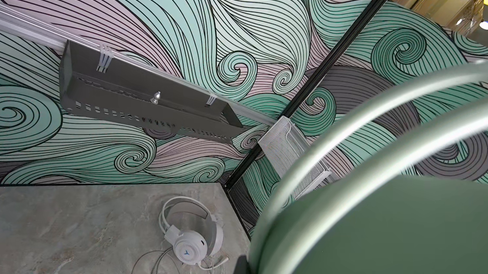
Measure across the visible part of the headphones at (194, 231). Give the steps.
Physical size ≈ 16.2 cm
Endpoints: (172, 246), (215, 218)
Size in the image = sqrt((215 - 172)^2 + (246 - 218)^2) = 51 px
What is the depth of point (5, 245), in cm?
45.3
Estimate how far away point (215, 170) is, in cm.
99.7
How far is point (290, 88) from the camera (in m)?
0.866
